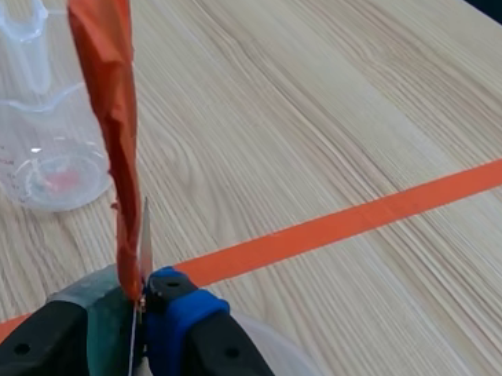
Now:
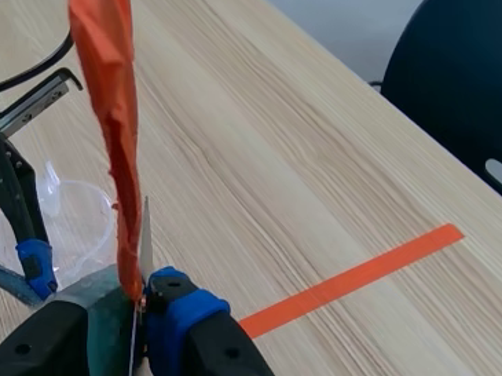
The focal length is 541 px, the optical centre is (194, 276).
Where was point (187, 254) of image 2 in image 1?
[215, 150]
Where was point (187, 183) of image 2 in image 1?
[218, 74]
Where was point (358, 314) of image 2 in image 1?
[449, 234]
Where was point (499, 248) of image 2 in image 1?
out of view
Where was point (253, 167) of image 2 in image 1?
[304, 62]
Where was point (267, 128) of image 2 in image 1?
[322, 26]
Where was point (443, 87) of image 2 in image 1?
out of view
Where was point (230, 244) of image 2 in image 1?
[271, 141]
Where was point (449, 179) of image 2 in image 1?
out of view
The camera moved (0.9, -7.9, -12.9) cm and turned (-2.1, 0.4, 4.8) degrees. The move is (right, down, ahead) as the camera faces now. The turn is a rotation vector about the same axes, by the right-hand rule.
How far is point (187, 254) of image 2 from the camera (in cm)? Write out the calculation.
Same point in image 1: (215, 150)
Lens distortion: small
Without the rotation = (215, 150) rotated by (2.1, -0.4, -4.8) degrees = (200, 128)
Shift in y = 128 - 254 = -126 px
Pixels from centre = 128 - 276 = -148 px
Depth = (focal length × move down - pixels from centre × move ahead) / shift = (541 × (-7.9) - (-148) × (-12.9)) / (-126) = (-4273.9 - 1909.2) / (-126) = -6183.1 / (-126) = 49.1 cm
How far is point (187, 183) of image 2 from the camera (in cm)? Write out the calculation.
Same point in image 1: (218, 74)
Lens distortion: small
Without the rotation = (218, 74) rotated by (2.1, -0.4, -4.8) degrees = (196, 50)
Shift in y = 50 - 183 = -133 px
Pixels from centre = 50 - 276 = -226 px
Depth = (focal length × move down - pixels from centre × move ahead) / shift = (541 × (-7.9) - (-226) × (-12.9)) / (-133) = (-4273.9 - 2915.4) / (-133) = -7189.3 / (-133) = 54.1 cm
